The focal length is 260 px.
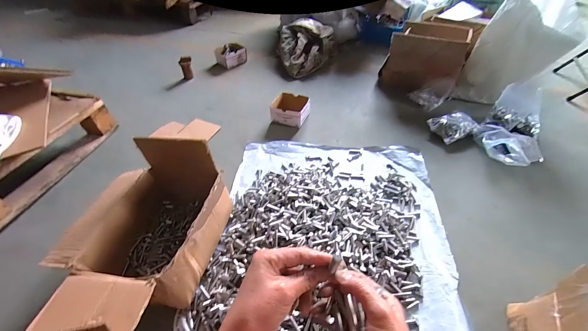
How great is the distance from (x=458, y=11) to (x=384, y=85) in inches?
21.96

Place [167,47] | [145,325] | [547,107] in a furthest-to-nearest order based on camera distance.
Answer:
[167,47] > [547,107] > [145,325]

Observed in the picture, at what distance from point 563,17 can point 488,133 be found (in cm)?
51.7

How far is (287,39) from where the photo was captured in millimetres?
1628

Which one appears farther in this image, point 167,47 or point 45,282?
point 167,47

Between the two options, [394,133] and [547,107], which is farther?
[547,107]

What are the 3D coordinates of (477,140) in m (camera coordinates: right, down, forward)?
(0.763, -0.105, 1.097)

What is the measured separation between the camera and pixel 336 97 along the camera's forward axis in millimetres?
1388

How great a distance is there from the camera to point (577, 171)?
42.16 inches

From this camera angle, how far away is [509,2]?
106.2cm

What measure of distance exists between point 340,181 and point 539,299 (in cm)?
58.8

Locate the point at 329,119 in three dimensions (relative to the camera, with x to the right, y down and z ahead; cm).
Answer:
(17.0, -21.8, 124.8)

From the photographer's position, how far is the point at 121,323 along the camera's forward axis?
0.498 metres

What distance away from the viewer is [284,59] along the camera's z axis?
1.581 meters

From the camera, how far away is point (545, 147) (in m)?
1.270

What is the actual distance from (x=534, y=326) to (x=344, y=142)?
78.1 centimetres

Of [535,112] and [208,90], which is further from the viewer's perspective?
[208,90]

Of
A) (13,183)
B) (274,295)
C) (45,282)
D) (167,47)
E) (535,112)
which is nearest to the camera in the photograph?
(274,295)

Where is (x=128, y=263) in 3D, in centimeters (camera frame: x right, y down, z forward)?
(-46.9, 27.6, 74.7)

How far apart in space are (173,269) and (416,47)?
1.349 meters

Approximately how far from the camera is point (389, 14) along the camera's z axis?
1.751 m

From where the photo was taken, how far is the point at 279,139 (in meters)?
1.144

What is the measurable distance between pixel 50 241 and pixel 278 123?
3.159ft
